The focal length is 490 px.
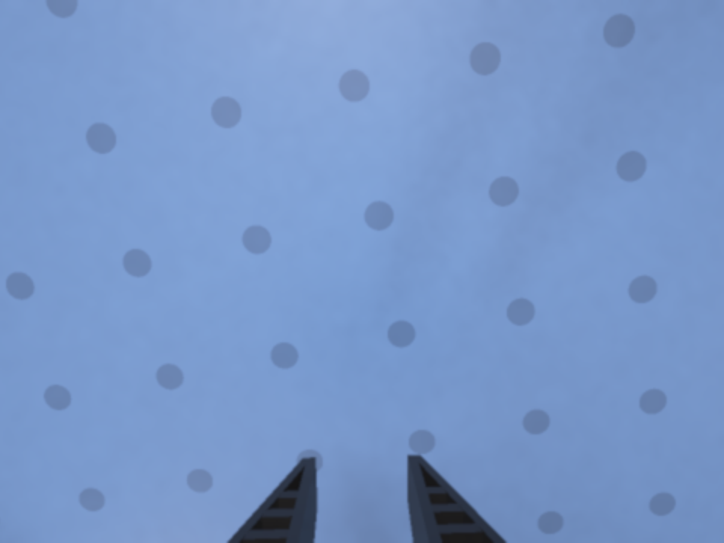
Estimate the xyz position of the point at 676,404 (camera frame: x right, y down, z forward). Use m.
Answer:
(0.072, 0.031, 0.112)

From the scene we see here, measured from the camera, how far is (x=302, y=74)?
100mm

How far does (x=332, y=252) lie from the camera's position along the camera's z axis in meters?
0.11

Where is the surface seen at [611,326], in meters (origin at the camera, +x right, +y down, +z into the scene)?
(0.056, 0.012, 0.109)

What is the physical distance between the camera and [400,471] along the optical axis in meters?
0.12

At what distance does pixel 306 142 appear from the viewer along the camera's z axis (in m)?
0.10

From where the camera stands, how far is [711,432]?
0.372 feet

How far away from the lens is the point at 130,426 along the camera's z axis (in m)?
0.12

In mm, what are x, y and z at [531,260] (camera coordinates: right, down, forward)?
(37, -3, 106)

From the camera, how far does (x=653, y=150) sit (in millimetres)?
102

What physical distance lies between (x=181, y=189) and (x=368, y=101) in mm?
43

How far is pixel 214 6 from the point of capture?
9.8cm

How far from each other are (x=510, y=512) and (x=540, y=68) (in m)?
0.10

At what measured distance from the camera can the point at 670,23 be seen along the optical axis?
0.10 metres
